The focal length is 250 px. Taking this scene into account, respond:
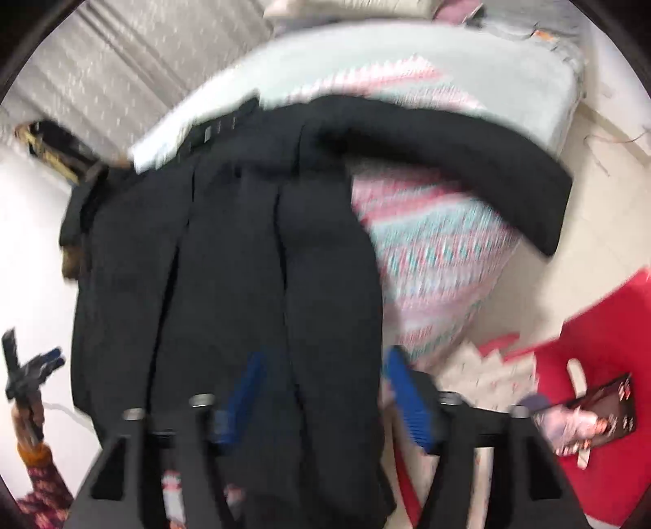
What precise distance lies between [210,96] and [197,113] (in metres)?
0.19

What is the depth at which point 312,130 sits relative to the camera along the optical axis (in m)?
0.25

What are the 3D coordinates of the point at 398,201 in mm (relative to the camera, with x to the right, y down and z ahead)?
(74, -86, 239)

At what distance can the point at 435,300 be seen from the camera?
20.3 centimetres

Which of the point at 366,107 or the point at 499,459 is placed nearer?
the point at 499,459

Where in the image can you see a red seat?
(601, 346)

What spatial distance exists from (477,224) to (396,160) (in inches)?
4.46

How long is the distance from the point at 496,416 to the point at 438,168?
0.23 metres

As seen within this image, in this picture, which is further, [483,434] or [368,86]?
[368,86]

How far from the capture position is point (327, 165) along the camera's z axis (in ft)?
0.86

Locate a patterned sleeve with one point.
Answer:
(41, 488)

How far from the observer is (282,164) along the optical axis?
259mm

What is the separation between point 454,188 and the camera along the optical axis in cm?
21.9

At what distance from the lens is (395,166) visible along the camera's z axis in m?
0.26

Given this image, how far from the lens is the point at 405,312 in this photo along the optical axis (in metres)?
0.21

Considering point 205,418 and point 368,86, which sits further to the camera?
point 368,86

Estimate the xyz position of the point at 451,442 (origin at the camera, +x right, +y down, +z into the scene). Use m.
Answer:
(0.035, 0.043, 0.052)

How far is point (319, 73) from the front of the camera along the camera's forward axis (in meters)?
0.45

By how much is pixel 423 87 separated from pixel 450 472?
0.48 meters
